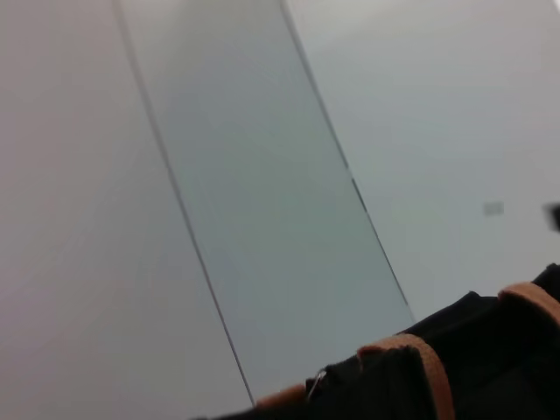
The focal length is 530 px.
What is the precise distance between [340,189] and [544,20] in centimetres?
37.3

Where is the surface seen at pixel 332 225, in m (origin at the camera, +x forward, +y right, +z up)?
(0.824, 0.091, -0.020)

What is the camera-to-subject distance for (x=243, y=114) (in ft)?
2.517

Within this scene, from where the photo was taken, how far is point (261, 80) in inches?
32.65

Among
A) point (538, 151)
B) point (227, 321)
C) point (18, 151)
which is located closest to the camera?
point (18, 151)

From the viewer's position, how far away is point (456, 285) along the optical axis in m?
0.838

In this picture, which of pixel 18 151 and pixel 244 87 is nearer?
pixel 18 151

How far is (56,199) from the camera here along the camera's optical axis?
1.760 feet

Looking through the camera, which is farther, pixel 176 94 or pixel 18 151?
pixel 176 94

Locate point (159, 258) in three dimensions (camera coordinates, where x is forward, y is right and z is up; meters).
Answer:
(0.593, -0.127, -0.052)

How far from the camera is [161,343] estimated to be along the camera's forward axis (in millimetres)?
558

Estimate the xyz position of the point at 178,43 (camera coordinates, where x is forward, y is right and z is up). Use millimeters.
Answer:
(720, -129, 227)

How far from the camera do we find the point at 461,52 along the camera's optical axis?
80.8 cm

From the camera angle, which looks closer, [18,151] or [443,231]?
[18,151]

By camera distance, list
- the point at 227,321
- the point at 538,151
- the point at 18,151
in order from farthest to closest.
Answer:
the point at 538,151 → the point at 227,321 → the point at 18,151

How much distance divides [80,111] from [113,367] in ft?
0.905

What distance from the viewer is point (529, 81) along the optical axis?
29.84 inches

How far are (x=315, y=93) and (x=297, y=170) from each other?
0.645 ft

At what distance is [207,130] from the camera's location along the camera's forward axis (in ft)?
2.323

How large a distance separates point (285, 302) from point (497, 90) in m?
0.436

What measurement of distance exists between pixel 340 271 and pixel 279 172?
0.174 metres

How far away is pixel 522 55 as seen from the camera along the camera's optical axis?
76.1cm

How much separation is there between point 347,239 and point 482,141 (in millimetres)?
247
